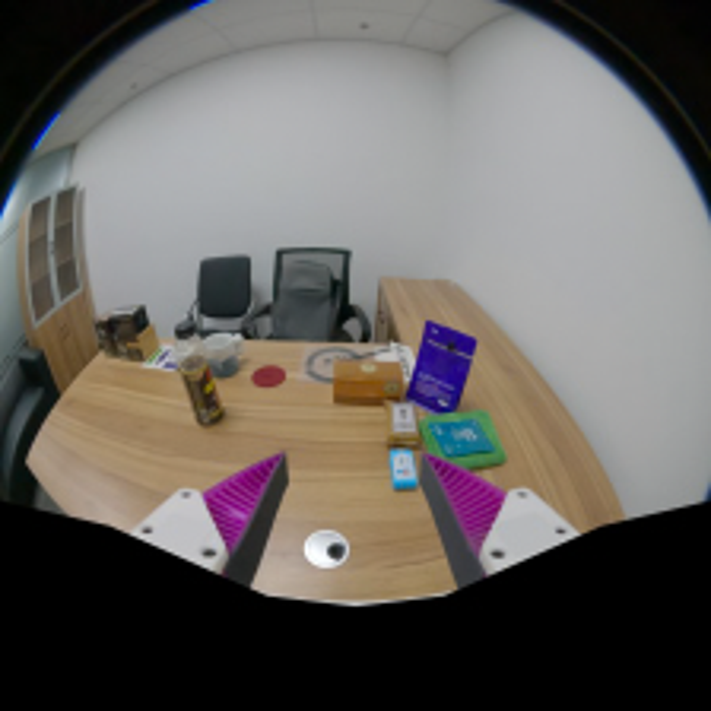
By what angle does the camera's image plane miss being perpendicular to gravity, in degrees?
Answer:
58
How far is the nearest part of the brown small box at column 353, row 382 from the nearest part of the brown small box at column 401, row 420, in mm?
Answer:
22
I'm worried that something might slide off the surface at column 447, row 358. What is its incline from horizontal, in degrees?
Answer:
78
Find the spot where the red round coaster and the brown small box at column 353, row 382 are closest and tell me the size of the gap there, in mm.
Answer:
148
